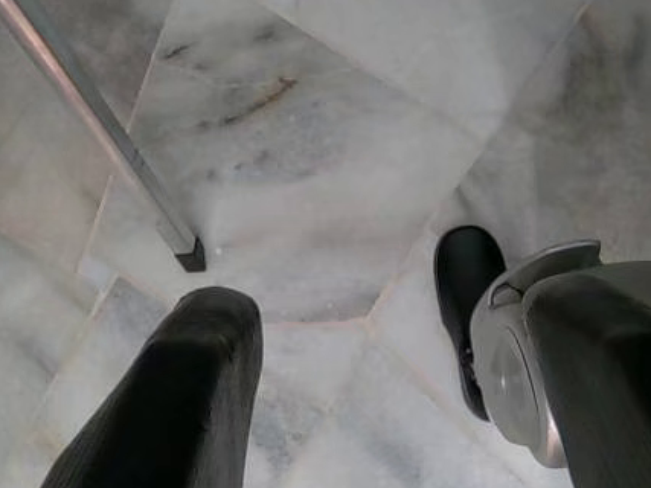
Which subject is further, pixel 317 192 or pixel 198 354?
pixel 317 192

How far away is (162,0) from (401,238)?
13.68 inches

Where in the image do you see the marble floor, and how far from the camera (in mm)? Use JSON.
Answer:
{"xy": [319, 134], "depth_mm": 639}

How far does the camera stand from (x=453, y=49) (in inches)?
24.34

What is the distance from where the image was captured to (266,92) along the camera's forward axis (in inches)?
25.40

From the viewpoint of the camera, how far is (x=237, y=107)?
0.65 metres

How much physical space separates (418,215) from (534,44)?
0.662ft

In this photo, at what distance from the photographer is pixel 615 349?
73 mm

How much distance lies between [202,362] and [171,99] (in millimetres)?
627

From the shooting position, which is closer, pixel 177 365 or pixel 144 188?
pixel 177 365

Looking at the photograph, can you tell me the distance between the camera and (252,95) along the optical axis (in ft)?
2.12

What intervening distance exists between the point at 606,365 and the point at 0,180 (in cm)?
72.8

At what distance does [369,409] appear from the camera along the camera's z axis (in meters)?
0.64

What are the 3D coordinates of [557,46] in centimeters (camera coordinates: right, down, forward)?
(22.7, -19.3, 60.5)

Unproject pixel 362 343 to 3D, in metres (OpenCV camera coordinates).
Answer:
(0.038, 0.104, 0.637)

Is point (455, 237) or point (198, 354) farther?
point (455, 237)

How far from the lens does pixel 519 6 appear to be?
609 mm

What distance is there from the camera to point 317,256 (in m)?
0.64
